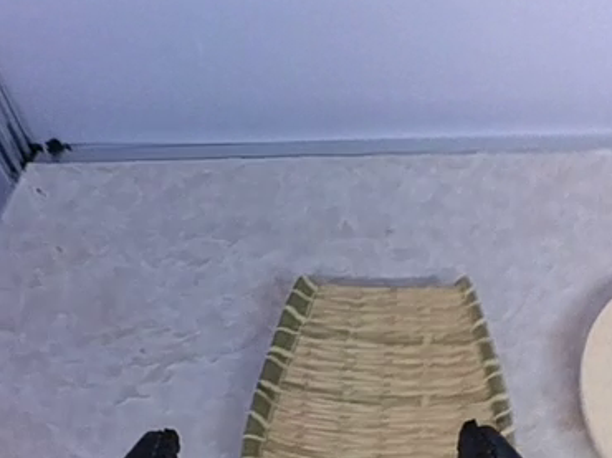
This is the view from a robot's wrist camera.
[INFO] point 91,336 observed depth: 17.8 inches
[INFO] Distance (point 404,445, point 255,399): 4.0 inches
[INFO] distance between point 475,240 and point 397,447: 7.6 inches
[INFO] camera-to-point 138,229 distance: 20.6 inches
